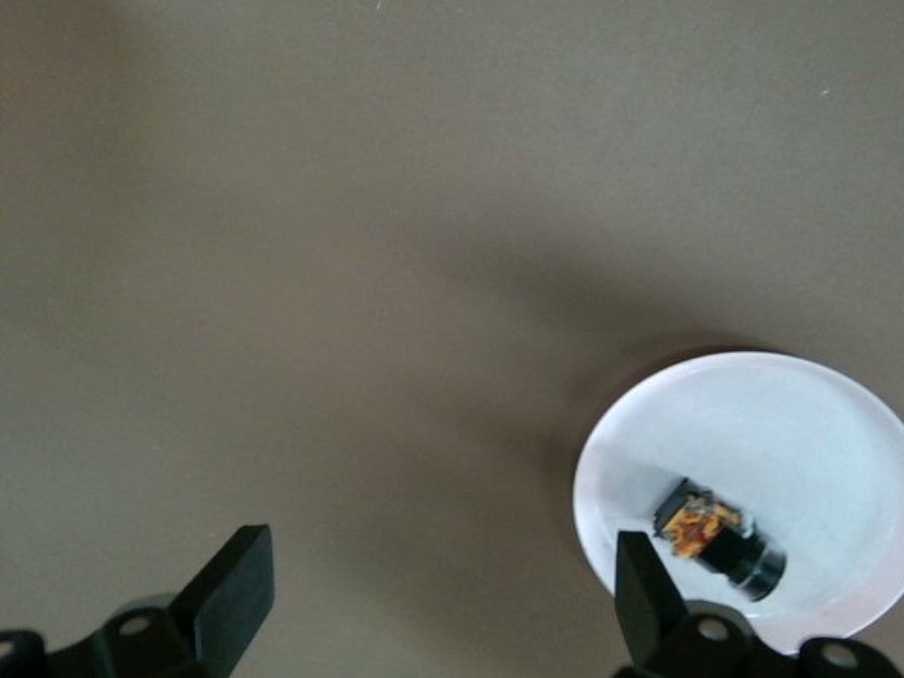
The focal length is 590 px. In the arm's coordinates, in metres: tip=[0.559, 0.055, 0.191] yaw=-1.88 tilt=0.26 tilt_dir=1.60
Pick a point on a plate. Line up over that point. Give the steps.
Plate: pixel (779, 433)
Going straight down, the gripper lands at: (546, 366)
Offset right in the picture ≈ 0.131 m
Offset up in the picture ≈ -0.031 m
Picture right, in the arm's axes = (cos(yaw), sin(yaw)) = (cos(-1.88), sin(-1.88)) = (-0.304, -0.953)
Picture up, in the arm's axes = (-sin(yaw), cos(yaw)) = (0.953, -0.304)
Move = offset right * picture right + offset up * picture up = 0.131 * (-0.304, -0.953) + (-0.031) * (0.953, -0.304) = (-0.069, -0.115) m
Target = tip + move = (0.559, 0.055) + (-0.069, -0.115) = (0.490, -0.060) m
Length of the move = sqrt((-0.069)^2 + (-0.115)^2) = 0.134 m
Lined up before the move (within 0.02 m)? 0.134 >= 0.02, so no
